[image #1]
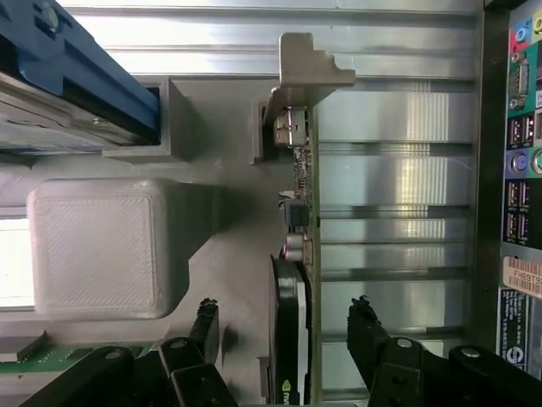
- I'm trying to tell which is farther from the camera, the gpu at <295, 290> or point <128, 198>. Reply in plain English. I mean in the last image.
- The gpu at <295, 290>, by depth.
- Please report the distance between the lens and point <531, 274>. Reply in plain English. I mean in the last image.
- Estimated at 17.8cm.
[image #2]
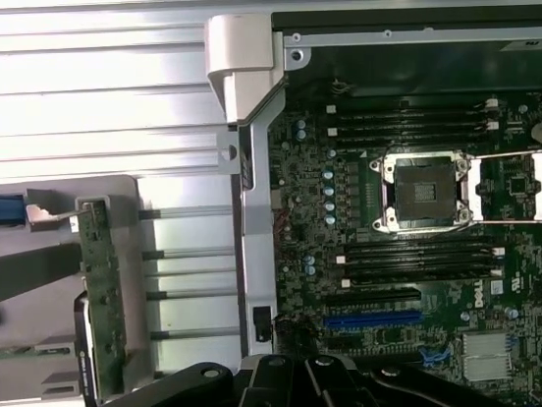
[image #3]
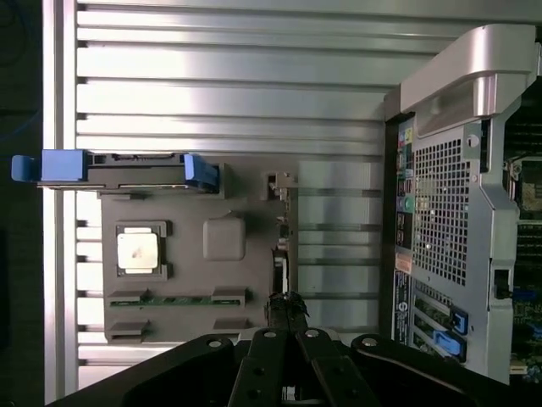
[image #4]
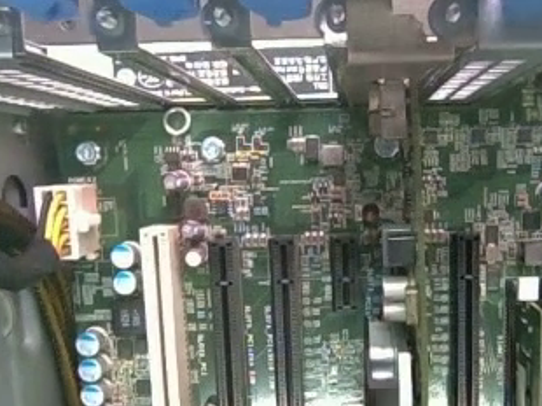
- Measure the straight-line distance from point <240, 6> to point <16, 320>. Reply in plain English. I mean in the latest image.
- roughly 14.4cm
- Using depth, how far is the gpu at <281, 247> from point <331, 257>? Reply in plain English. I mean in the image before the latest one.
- Roughly 9.6cm.
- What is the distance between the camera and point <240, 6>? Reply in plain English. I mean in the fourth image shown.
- Point <240, 6> sits about 12.6cm away.
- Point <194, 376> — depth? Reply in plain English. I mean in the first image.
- About 8.5cm.
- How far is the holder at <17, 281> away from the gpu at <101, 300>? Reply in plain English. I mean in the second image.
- About 6.2cm, straight-line.
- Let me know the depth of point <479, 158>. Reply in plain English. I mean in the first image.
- I'd estimate 19.8cm.
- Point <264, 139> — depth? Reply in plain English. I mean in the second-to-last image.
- Its depth is about 37.7cm.
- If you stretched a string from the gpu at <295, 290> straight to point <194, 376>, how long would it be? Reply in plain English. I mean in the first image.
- About 5.7cm.
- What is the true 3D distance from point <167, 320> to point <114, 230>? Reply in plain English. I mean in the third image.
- Close to 11.6cm.
